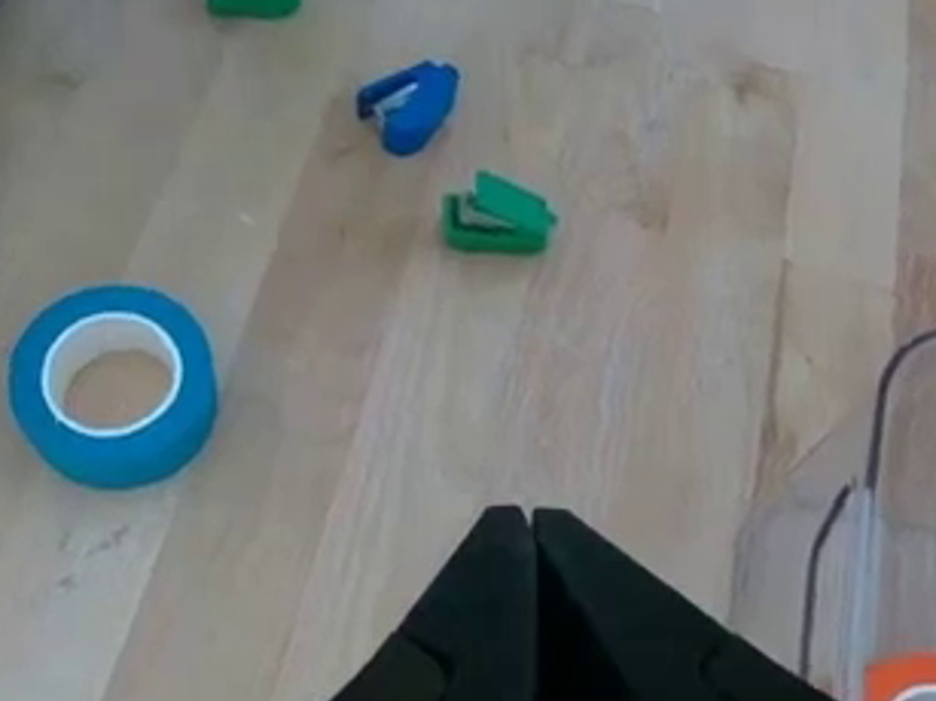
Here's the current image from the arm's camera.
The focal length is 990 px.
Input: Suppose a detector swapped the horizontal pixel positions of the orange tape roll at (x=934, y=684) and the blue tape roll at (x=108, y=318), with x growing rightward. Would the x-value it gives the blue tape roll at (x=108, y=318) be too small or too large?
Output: Too large
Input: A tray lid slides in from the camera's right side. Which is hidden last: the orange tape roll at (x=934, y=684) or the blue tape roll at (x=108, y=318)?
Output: The blue tape roll
